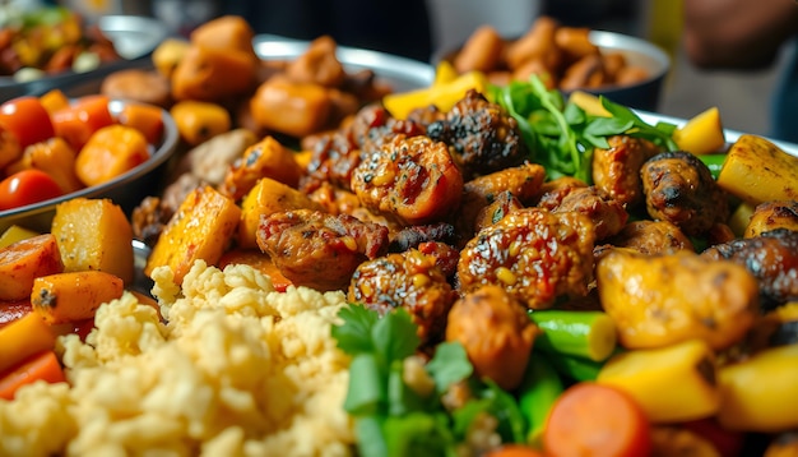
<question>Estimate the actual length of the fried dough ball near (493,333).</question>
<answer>3.6 centimeters</answer>
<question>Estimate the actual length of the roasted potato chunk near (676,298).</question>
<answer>5.6 centimeters</answer>
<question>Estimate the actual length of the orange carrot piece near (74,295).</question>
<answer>4.0 centimeters</answer>
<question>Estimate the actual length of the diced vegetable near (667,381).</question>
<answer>3.9 centimeters</answer>
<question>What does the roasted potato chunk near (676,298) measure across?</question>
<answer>3.3 centimeters</answer>
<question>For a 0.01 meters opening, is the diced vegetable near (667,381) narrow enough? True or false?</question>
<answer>False</answer>
